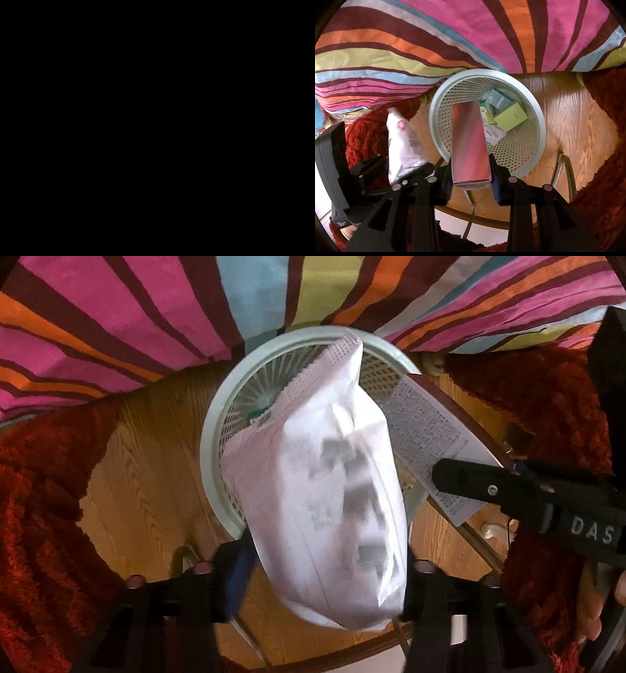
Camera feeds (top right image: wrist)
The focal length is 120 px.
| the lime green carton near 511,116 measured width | 58 mm |
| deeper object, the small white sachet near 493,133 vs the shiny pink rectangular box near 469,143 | The small white sachet |
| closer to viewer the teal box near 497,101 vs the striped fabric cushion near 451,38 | The striped fabric cushion |
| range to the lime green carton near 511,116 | 333 mm |
